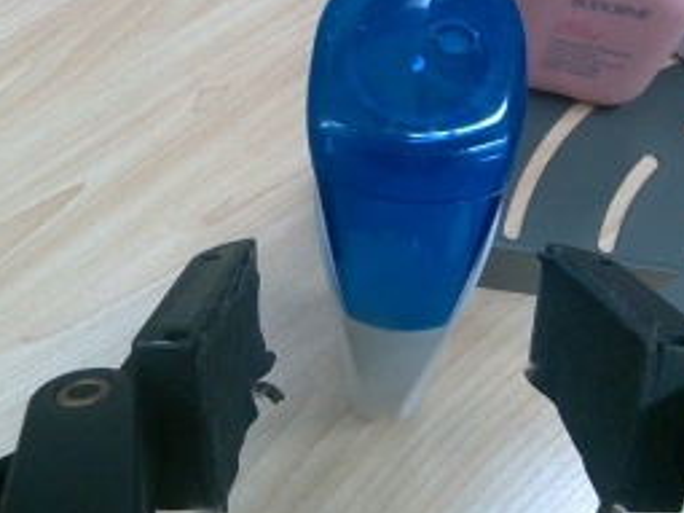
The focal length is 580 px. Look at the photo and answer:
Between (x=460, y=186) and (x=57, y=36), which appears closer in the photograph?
(x=460, y=186)

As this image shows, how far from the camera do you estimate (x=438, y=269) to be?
0.093 meters

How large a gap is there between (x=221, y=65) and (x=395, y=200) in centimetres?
24.2

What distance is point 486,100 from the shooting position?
0.083 metres

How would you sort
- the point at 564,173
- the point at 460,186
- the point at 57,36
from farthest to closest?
the point at 57,36 → the point at 564,173 → the point at 460,186

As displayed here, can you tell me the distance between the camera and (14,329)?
0.248 meters

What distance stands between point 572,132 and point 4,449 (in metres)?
0.280

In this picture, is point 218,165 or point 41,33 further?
point 41,33

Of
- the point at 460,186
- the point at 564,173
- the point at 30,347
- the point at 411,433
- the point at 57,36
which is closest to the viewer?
the point at 460,186

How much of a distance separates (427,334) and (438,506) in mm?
133

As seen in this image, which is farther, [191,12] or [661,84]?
[191,12]

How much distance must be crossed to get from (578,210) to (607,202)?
0.56 inches

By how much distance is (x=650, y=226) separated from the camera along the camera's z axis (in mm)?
252

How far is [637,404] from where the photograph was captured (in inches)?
3.03

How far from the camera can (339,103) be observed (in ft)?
0.277

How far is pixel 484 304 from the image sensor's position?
24.3 cm

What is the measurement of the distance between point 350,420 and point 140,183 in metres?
0.145

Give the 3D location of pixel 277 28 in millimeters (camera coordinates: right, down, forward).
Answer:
(-34, -119, 307)

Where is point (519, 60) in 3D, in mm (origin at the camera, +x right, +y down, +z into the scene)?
(26, -29, 86)

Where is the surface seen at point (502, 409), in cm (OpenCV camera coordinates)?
(6.3, 6.0, 22.6)

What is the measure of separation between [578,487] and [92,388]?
0.647 feet

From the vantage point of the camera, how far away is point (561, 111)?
0.277 metres

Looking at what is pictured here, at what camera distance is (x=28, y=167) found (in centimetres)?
28.0
